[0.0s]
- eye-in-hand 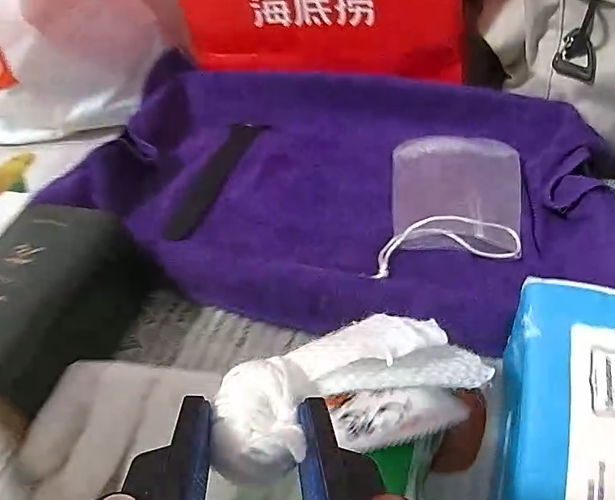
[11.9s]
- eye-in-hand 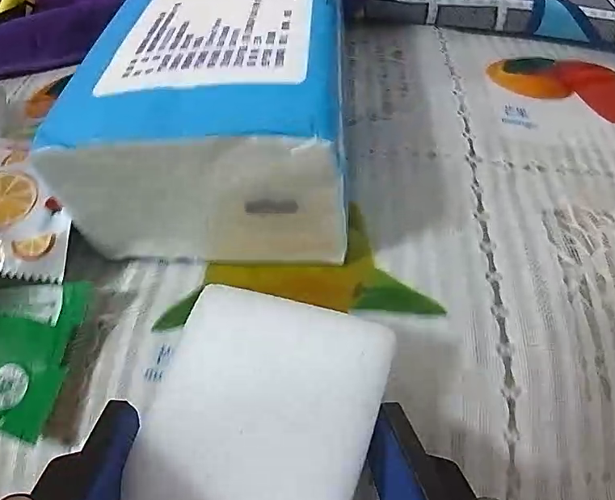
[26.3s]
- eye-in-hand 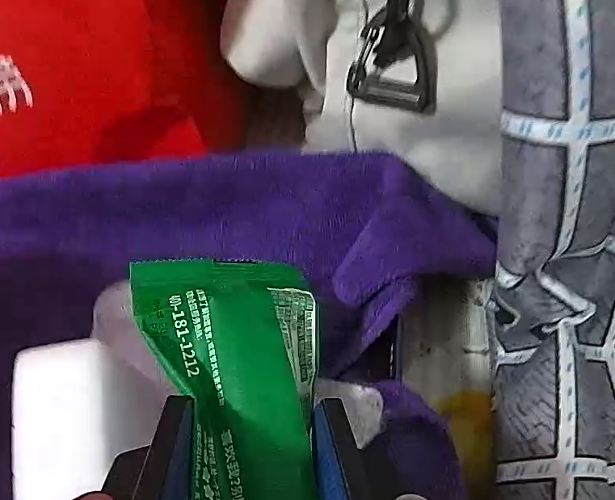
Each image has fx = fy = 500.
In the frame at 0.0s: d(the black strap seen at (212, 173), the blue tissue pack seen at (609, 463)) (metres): 0.304
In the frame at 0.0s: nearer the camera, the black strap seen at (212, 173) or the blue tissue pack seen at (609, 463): blue tissue pack
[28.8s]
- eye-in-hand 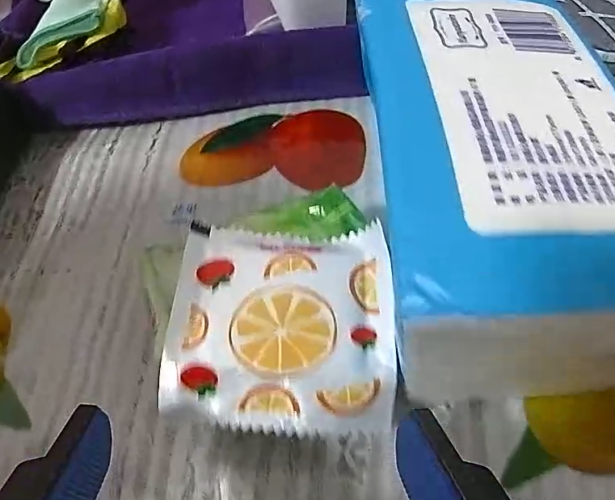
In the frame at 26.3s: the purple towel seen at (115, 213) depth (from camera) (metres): 0.222
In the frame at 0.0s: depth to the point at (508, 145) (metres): 0.328
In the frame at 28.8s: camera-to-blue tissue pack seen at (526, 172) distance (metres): 0.116
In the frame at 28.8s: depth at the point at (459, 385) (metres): 0.128
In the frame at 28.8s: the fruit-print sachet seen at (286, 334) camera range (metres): 0.133
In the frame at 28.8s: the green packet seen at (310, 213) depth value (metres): 0.165
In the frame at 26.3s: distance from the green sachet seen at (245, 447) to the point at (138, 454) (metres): 0.027
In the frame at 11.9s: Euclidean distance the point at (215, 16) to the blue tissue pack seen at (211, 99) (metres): 0.051
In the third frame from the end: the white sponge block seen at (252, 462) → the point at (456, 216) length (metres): 0.113
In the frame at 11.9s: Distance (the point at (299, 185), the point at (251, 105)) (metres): 0.025
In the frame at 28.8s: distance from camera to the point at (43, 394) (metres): 0.160
